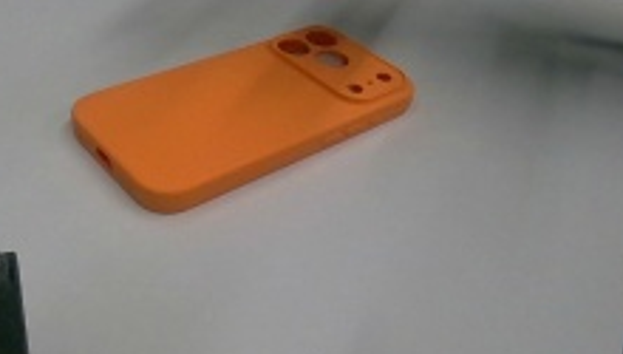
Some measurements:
Operator: Which sits further from the lens, point (499,324) or point (29,312)?
Robot: Point (499,324).
Operator: For this image, determine the depth of point (502,140). Roughly is fine.
Robot: 301 mm.
Operator: Tell me the distance between the camera and point (386,276). Roughly is fine.
Robot: 221 mm.
